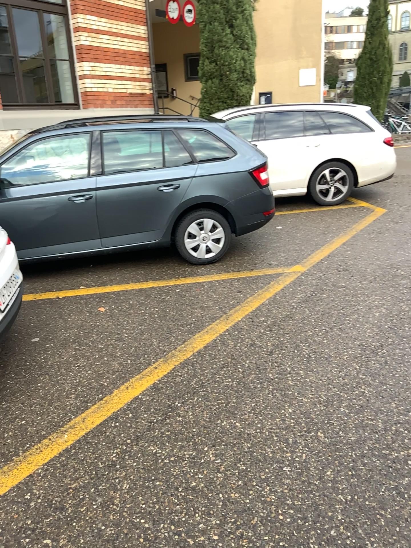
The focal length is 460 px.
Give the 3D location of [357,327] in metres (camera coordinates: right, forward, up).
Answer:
(1.11, 3.31, -0.43)

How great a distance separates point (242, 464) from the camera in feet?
6.88

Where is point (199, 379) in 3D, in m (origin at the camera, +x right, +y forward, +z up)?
(-0.03, 2.78, -0.68)

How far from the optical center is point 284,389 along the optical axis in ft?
8.65

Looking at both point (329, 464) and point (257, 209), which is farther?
point (257, 209)

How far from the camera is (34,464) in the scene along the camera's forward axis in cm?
214

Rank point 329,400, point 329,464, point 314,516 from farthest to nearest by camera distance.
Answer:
point 329,400, point 329,464, point 314,516

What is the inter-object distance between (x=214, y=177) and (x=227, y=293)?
1.23m

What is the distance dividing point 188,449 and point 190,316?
4.81 ft

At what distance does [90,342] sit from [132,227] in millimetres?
1516

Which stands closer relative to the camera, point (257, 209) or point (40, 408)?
point (40, 408)

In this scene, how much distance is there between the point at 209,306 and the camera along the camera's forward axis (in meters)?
3.76

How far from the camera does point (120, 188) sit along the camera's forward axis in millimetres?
4336

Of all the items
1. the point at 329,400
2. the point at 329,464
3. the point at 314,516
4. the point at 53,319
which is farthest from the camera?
the point at 53,319

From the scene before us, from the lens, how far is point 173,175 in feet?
14.6

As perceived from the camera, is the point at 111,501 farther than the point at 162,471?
No

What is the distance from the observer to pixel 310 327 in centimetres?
334

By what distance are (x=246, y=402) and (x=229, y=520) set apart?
2.53 ft

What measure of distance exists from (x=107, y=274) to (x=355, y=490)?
3.20 m

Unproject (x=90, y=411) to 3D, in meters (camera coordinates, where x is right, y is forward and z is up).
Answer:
(-0.63, 2.51, -0.79)

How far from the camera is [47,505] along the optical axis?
1921 mm

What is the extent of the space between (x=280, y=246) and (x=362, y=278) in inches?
39.8

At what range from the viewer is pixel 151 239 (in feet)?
14.8
